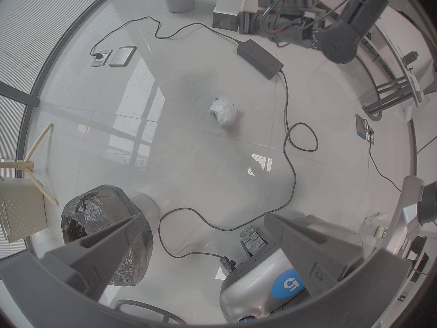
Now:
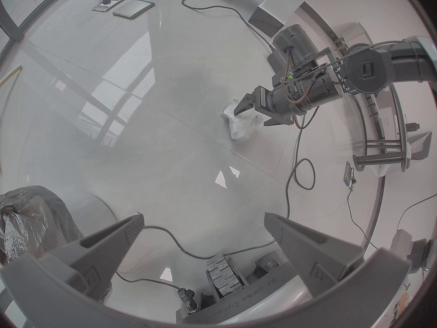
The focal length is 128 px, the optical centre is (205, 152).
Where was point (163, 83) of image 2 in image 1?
[164, 106]
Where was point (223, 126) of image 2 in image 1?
[214, 120]
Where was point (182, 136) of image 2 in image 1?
[187, 136]
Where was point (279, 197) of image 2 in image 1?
[281, 163]
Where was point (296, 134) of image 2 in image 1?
[282, 105]
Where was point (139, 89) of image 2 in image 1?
[149, 115]
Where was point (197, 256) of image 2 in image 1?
[222, 225]
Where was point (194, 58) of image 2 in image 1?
[179, 79]
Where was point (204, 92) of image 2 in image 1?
[193, 101]
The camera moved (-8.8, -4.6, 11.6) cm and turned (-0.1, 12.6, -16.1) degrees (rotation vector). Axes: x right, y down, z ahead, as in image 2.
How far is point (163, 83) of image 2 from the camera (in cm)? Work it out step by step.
Same point in image 1: (164, 106)
Lens distortion: too large to triangulate
Estimated depth ≈ 31.6 cm
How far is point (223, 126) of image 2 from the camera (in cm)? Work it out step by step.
Same point in image 1: (214, 120)
Lens distortion: small
With the camera's turn undone = (214, 120) rotated by (0.1, -12.6, 16.1) degrees = (195, 120)
Shift in x = 195 − 223 = -28 px
Pixels from centre = 195 − 205 = -10 px
Depth = (focal length × move right − pixels from centre × move ahead) / shift = (128 × (-8.8) − (-10) × 11.6) / (-28) = (-1126.4 − (-116)) / (-28) = -1010.4 / (-28) = 36.1 cm
